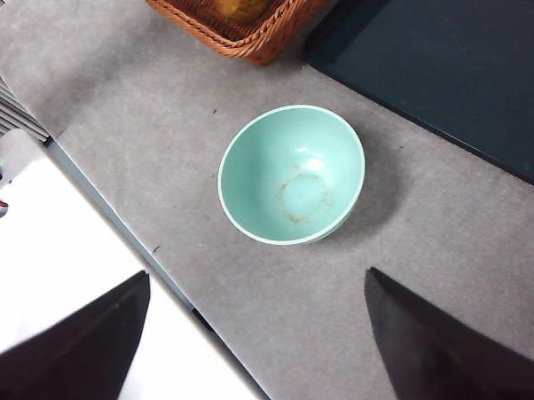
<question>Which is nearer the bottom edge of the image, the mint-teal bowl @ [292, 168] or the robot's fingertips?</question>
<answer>The robot's fingertips</answer>
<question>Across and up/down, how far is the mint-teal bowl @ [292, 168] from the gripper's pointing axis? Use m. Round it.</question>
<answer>Right: 0.03 meters and down: 0.05 meters</answer>
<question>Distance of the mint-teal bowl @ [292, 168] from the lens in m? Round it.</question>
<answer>0.37 meters</answer>
